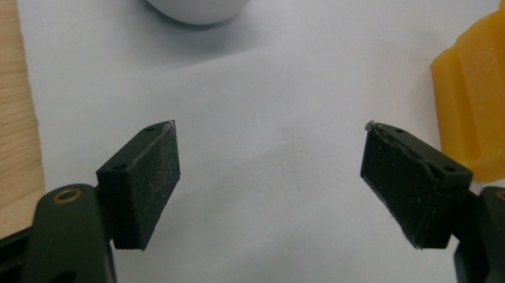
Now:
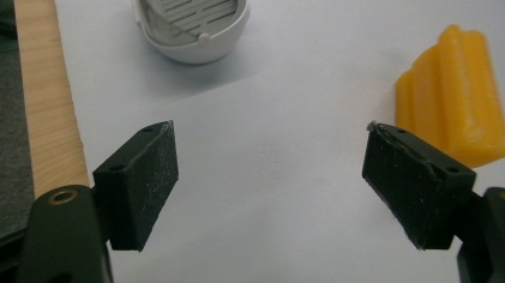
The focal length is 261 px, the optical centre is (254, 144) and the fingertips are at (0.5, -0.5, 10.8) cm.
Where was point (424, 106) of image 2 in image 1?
[485, 85]
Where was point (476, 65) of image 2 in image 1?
out of view
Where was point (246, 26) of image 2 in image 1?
out of view
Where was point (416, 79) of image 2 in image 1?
[465, 56]
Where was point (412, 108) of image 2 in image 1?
[461, 90]
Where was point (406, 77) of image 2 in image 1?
[446, 55]
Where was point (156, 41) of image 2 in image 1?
out of view
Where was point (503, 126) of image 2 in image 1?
out of view
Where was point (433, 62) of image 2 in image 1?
[494, 33]
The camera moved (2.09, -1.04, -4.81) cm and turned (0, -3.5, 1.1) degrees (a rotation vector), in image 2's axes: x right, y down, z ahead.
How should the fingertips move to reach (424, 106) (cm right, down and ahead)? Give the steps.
Match in image 1: (485, 85)
Lens distortion: small
With the camera's turn undone = (485, 85) rotated by (0, 3.5, -1.1) degrees = (514, 77)
Parallax in x = 514 - 424 = 90 px
Pixels from centre = 514 - 254 = 260 px
Depth = (focal length × move right - pixels from centre × move ahead) / parallax = (261 × 2.09 - 260 × (-4.81)) / 90 = (545.49 - (-1250.6)) / 90 = 1796.09 / 90 = 20.0 cm
Right of the camera ≈ 13.2 cm
Down from the camera ≈ -2.9 cm
From the fingertips = (right, down, depth) - fingertips = (13.2, -2.9, 20.0) - (0.5, -0.5, 10.8) = (12.7, -2.4, 9.2) cm
Between the fingers? no
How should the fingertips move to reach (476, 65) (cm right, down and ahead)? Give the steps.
Match in image 1: out of view, so can't triangulate
Estimated depth ≈ 18.1 cm
Right of the camera ≈ 15.6 cm
Down from the camera ≈ -5.5 cm
From the fingertips = (right, down, depth) - fingertips = (15.6, -5.5, 18.1) - (0.5, -0.5, 10.8) = (15.1, -5.0, 7.3) cm
Between the fingers? no
